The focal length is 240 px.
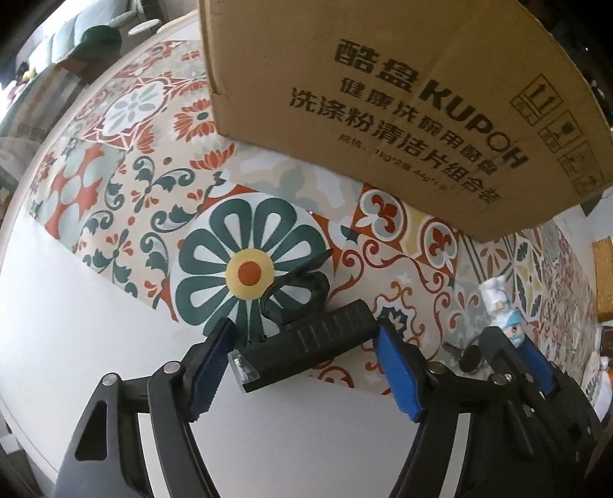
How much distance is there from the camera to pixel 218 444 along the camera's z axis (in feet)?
0.339

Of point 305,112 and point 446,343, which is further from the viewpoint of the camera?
point 446,343

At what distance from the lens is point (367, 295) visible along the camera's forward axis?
13.8cm

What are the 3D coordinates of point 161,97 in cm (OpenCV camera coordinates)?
(-13.4, -15.4, 15.1)

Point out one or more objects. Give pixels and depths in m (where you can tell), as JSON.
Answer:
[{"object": "figurine", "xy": [502, 310], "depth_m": 0.107}, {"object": "box", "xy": [383, 96], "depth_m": 0.082}, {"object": "white round table", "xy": [77, 345]}]

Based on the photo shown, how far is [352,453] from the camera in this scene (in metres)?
0.113

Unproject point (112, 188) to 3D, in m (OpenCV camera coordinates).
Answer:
(-0.143, -0.054, 0.126)

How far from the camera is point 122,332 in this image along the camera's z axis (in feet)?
0.358

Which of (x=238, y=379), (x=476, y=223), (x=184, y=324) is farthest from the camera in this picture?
(x=476, y=223)

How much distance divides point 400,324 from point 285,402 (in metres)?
0.084

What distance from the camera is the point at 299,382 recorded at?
4.76 inches

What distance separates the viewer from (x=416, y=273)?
0.146 meters

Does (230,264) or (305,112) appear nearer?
(305,112)

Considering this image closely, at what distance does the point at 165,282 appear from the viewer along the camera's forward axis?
12.1cm

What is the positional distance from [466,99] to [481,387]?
4.50 inches

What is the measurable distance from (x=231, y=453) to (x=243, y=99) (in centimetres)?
21.1

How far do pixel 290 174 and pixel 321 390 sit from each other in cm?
13.6

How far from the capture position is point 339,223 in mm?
145
